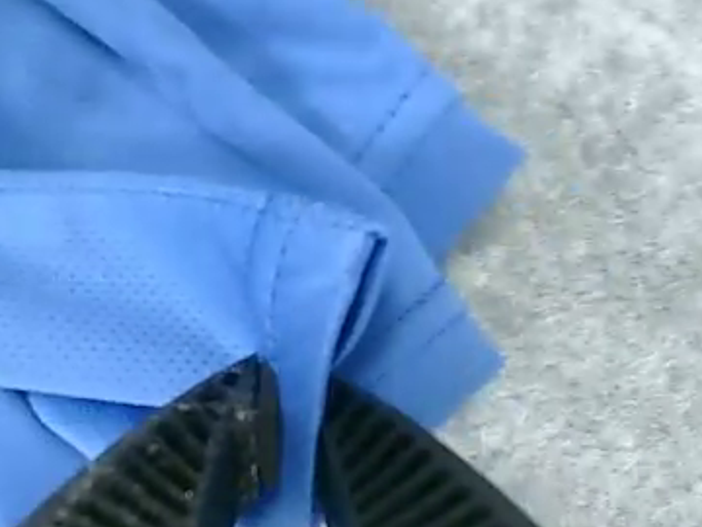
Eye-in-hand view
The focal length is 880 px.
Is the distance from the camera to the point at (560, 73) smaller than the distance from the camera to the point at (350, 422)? No
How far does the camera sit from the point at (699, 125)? From the lens, the point at (699, 125) is about 6.6 in away.
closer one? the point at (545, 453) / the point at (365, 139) Between the point at (365, 139) and the point at (545, 453), the nearer to the camera turns out to be the point at (365, 139).
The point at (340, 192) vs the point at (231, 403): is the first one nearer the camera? No
